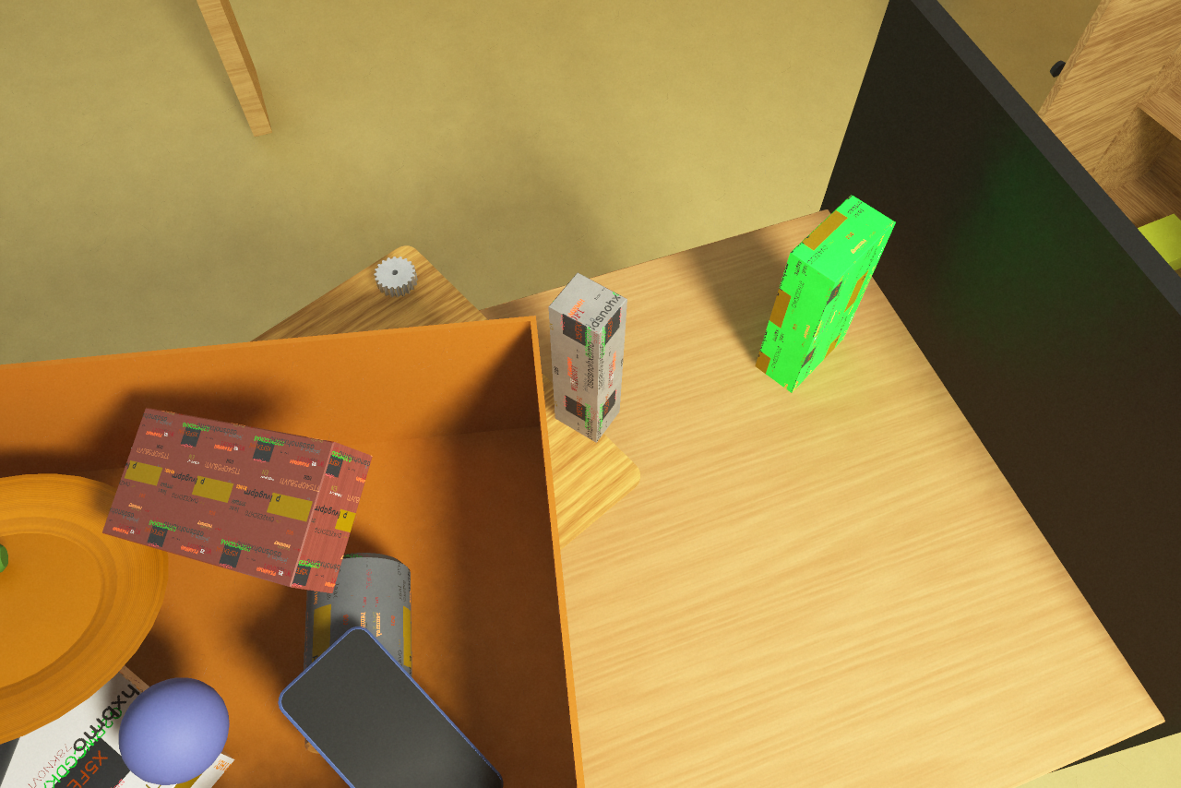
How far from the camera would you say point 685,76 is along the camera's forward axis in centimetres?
215.2

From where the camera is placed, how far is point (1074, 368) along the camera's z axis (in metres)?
0.675

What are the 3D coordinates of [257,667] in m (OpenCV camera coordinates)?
(-0.263, 0.216, 0.707)

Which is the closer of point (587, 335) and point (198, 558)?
point (198, 558)

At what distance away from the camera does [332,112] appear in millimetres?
2083

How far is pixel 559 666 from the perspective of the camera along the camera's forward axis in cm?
70.8

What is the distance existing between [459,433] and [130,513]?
284mm

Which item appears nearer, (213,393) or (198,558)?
(198,558)

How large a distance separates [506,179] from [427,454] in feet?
4.238

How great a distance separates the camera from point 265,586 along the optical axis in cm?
74.0

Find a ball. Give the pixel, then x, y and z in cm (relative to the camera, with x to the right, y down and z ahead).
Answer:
(173, 731), at (-26.5, 21.4, 56.8)

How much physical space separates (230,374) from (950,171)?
0.604 metres

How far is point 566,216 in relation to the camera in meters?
1.927

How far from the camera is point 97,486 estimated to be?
67.5 centimetres

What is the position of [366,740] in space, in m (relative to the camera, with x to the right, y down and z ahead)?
(-0.151, 0.234, 0.605)

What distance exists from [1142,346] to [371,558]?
566 millimetres

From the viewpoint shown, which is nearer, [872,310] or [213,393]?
[213,393]

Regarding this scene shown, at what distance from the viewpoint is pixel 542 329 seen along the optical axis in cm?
87.8
